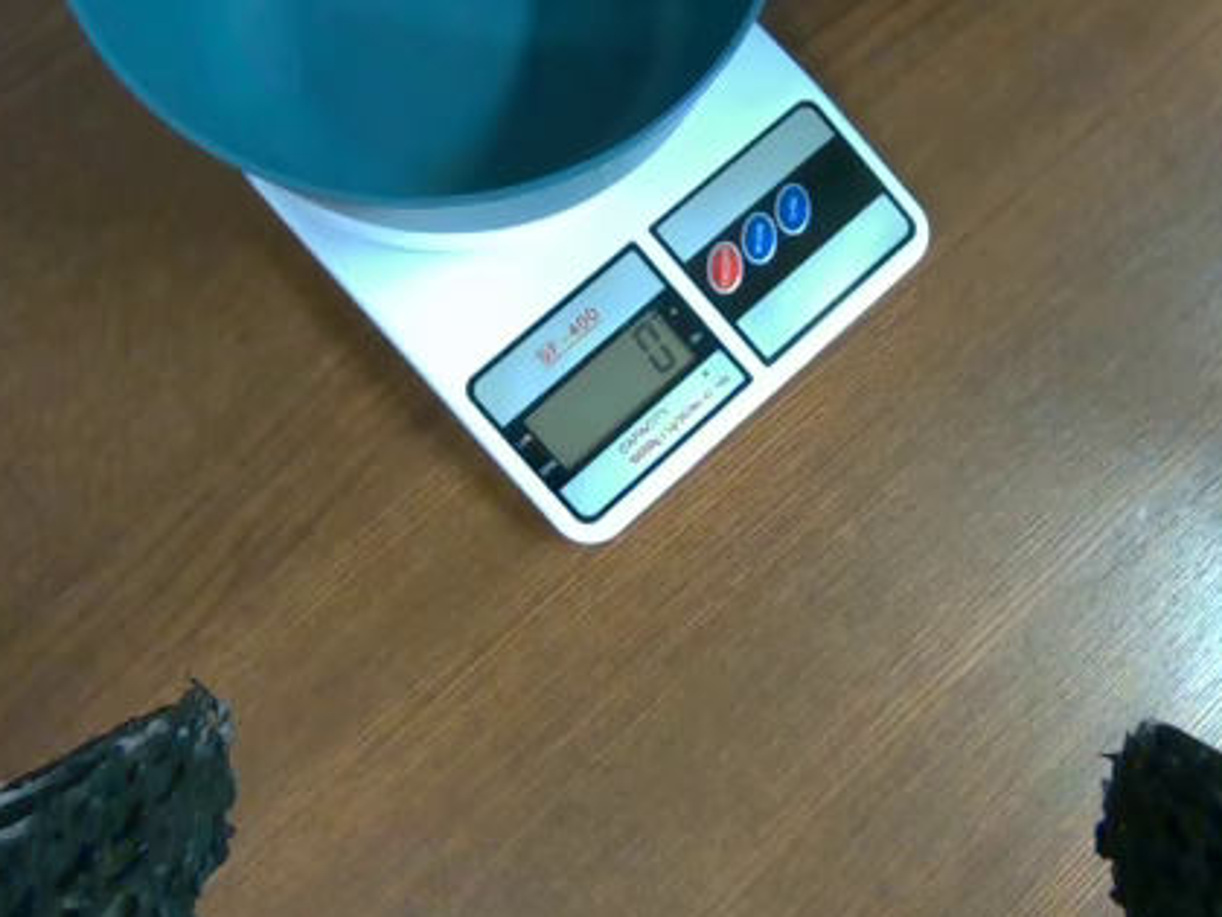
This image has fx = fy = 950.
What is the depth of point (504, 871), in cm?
27.9
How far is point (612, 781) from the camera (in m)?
0.285
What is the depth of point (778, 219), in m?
0.295
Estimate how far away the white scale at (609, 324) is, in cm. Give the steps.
Physical size: about 15.1 cm
Edge pixels: (420, 371), (783, 52)
Size in the image = sqrt((783 - 420)^2 + (371 - 52)^2) = 483 px
Distance from the camera = focal length * physical size / size in the image = 950 * 15.1 / 483 = 29.7 cm
